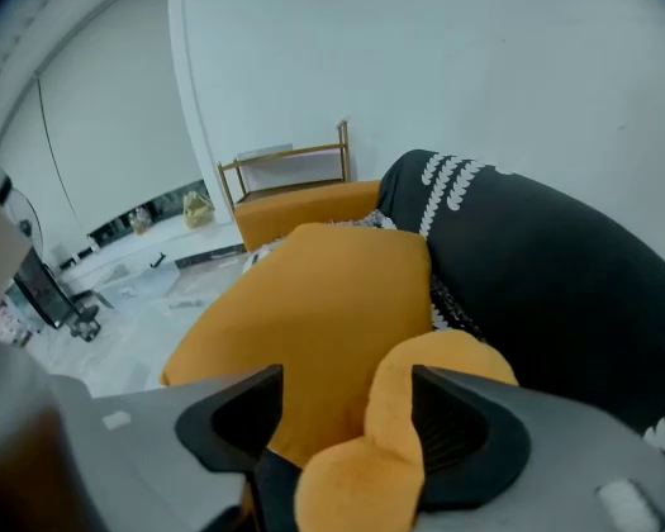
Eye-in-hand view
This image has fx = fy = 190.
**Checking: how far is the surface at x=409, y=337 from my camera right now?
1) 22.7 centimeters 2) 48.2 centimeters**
1)

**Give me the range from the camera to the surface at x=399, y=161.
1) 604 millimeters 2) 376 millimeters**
1)

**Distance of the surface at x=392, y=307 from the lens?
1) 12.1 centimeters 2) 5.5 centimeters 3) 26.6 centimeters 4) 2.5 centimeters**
3)

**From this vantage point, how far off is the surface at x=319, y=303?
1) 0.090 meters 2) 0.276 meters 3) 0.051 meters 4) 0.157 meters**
2)

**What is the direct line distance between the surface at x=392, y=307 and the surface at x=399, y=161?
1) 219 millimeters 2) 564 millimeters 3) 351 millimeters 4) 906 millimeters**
2)

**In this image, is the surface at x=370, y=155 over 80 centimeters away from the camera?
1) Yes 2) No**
1)

